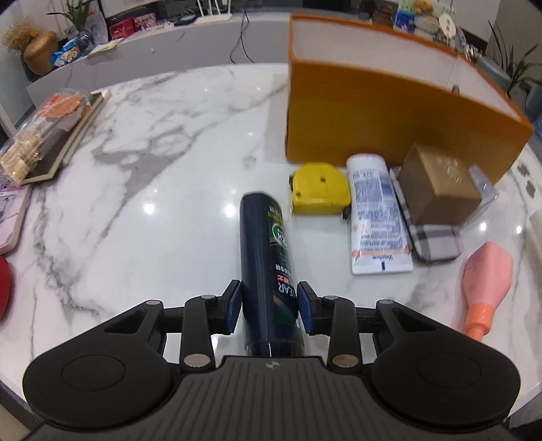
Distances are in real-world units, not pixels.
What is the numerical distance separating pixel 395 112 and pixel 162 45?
1394 millimetres

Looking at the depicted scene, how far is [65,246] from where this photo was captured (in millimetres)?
206

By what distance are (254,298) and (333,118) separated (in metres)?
0.16

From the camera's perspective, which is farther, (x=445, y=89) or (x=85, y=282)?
(x=85, y=282)

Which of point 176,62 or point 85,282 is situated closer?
point 85,282

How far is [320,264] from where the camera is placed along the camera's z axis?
0.20m

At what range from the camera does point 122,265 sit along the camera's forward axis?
0.649 ft

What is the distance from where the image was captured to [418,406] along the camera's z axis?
0.04m

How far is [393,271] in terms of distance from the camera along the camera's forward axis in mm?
191

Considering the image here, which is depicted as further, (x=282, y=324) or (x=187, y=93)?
(x=187, y=93)

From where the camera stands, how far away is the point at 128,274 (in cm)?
19.3

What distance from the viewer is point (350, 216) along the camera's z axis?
0.22 metres

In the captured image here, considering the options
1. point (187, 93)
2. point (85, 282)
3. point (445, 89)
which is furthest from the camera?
point (187, 93)

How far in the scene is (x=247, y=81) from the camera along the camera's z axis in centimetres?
35.8

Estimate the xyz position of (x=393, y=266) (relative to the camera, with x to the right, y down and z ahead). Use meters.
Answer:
(0.101, 0.033, 0.190)

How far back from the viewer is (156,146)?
278 millimetres

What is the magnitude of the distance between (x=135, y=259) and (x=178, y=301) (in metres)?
0.06

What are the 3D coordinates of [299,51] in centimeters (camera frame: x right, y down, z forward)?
(4.3, -26.4, 31.5)

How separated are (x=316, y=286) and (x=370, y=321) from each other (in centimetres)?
9.9

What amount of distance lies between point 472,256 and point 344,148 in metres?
0.17

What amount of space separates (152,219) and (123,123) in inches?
8.07

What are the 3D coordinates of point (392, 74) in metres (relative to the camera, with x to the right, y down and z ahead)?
(0.094, -0.118, 0.154)

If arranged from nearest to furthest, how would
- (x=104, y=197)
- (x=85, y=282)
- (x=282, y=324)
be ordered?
1. (x=282, y=324)
2. (x=85, y=282)
3. (x=104, y=197)
